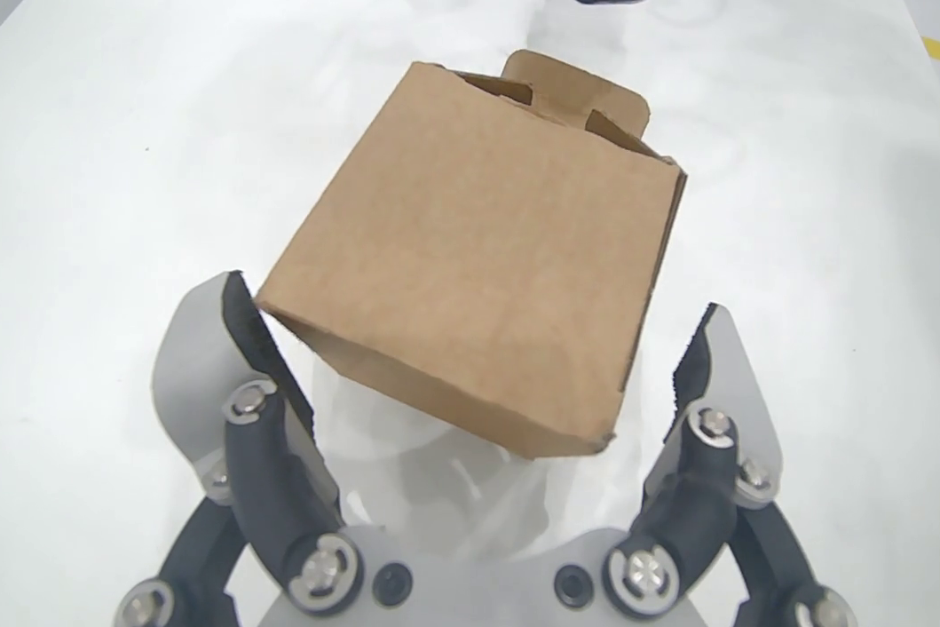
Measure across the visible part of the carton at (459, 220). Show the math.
Real size ≈ 8.1 cm
Endpoints: (341, 167), (647, 306)
Apparent size = √((647 - 341)² + (306 - 167)²) = 336 px
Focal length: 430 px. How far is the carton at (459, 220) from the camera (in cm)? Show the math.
Distance = focal length · real size / apparent size = 430 · 8.1 / 336 = 10.4 cm
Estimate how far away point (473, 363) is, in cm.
8.8
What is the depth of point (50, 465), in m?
0.14
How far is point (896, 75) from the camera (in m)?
0.28
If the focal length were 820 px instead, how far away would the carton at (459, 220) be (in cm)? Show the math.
Distance = focal length · real size / apparent size = 820 · 8.1 / 336 = 19.8 cm
